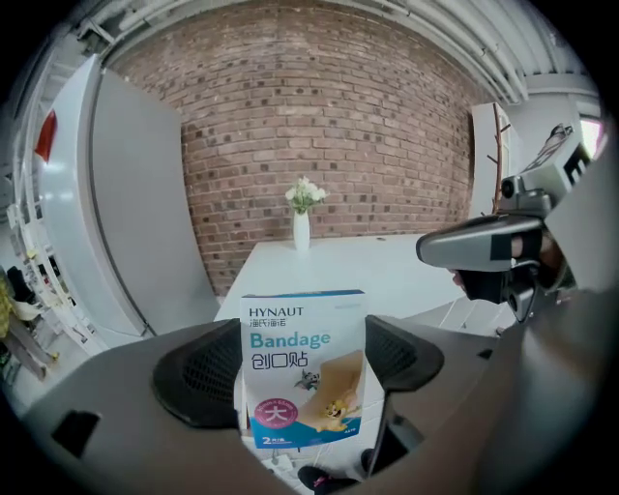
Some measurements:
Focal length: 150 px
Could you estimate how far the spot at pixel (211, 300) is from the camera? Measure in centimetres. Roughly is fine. Approximately 83 cm.
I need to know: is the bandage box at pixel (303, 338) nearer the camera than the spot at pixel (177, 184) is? Yes.
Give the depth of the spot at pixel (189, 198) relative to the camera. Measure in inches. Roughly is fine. Roughly 27 in from the viewpoint.
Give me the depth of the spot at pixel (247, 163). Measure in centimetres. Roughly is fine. I'd estimate 67 cm.
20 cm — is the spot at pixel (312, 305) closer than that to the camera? Yes.
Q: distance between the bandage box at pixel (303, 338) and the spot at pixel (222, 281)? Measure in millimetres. 1043 mm
